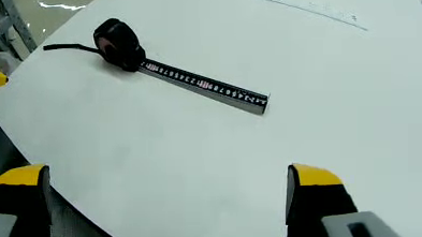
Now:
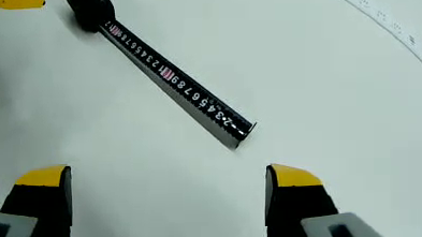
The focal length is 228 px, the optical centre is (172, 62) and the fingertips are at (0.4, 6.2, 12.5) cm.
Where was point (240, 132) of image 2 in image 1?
[262, 102]
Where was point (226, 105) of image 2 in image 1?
[248, 91]
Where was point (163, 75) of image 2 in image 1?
[202, 86]
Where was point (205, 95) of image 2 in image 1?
[233, 89]
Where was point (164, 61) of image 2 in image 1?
[199, 77]
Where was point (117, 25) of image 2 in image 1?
[152, 62]
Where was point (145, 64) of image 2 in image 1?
[186, 83]
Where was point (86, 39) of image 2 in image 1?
[128, 79]
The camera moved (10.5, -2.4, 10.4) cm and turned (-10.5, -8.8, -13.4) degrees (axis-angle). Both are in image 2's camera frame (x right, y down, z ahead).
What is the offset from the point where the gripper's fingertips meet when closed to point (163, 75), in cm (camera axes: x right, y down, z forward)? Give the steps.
In image 1: (202, 86)
Lens distortion: small
Corrected for the turn = (202, 86) rotated by (10.5, 8.8, 13.4) degrees = (236, 55)
Parallax in x = 236 − 163 = 73 px
Pixels from centre = 236 − 172 = 64 px
Depth = (focal length × move right − pixels from centre × move ahead) / parallax = (228 × 10.5 − 64 × 10.4) / 73 = (2394 − 665.6) / 73 = 1728.4 / 73 = 23.7 cm
Right of the camera = (x − centre x) × depth / focal length = (163 − 172) × 23.7 / 228 = -0.9 cm
Down from the camera = (y − centre y) × depth / focal length = (75 − 62) × 23.7 / 228 = 1.4 cm
Offset = (right, down, depth) − fingertips = (-0.9, 1.4, 23.7) − (0.4, 6.2, 12.5) = (-1.3, -4.8, 11.2) cm
Between the fingers? no
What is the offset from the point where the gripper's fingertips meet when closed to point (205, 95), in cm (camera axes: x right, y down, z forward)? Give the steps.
In image 1: (233, 89)
Lens distortion: small
Corrected for the turn = (233, 89) rotated by (10.5, 8.8, 13.4) degrees = (268, 66)
Parallax in x = 268 − 205 = 63 px
Pixels from centre = 268 − 172 = 96 px
Depth = (focal length × move right − pixels from centre × move ahead) / parallax = (228 × 10.5 − 96 × 10.4) / 63 = (2394 − 998.4) / 63 = 1395.6 / 63 = 22.2 cm
Right of the camera = (x − centre x) × depth / focal length = (205 − 172) × 22.2 / 228 = 3.2 cm
Down from the camera = (y − centre y) × depth / focal length = (95 − 62) × 22.2 / 228 = 3.2 cm
Offset = (right, down, depth) − fingertips = (3.2, 3.2, 22.2) − (0.4, 6.2, 12.5) = (2.8, -3.0, 9.7) cm
Between the fingers? no
